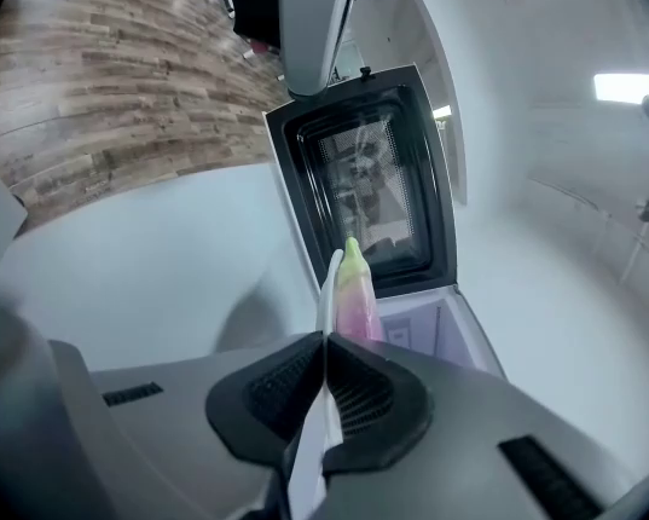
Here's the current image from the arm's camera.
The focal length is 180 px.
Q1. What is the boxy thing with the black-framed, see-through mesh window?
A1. A microwave with its door open

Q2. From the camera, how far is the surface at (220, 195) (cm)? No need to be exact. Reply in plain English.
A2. It's roughly 16 cm from the lens.

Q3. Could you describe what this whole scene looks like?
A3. A dark gripper with ridged pads is seen from a wrist-style camera, above a white surface with a wood-look floor off to one side. A pink object with a yellow-green tip is at the gripper, next to a box-shaped appliance that looks like a microwave with its door swung open. The room around it is pale, with a bright light at the right.

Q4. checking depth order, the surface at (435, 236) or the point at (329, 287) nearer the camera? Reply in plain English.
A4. The point at (329, 287) is nearer.

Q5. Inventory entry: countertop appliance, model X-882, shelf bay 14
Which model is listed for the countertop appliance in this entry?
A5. X-882

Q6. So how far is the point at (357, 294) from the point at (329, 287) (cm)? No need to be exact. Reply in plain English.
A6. Roughly 2 cm.

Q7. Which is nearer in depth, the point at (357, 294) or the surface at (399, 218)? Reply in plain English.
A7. the point at (357, 294)

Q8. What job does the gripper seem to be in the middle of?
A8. Moving a pink and green object into or out of a microwave

